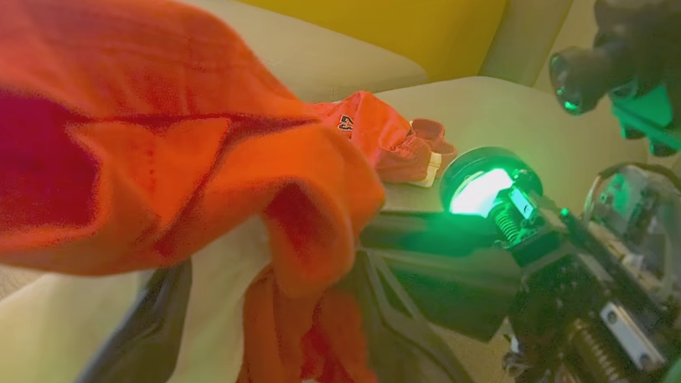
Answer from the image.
(1) Where along the depth axis is point <280, 59>, counting from the camera?
Solution: Approximately 1.10 m
(2) I'd like the distance from the camera to point <424, 7>.
Solution: Approximately 1.49 m
(3) Which would the camera see as farther away: point <502, 23> or point <407, 137>?
Solution: Point <502, 23>
(4) Please give distance of point <466, 39> from point <344, 81>.
Solution: Approximately 0.67 m
(5) I'd like the distance from the camera to point <466, 39>.
Solution: Approximately 1.55 m
(6) which one is more distant point <344, 81> or point <498, 33>
Solution: Point <498, 33>
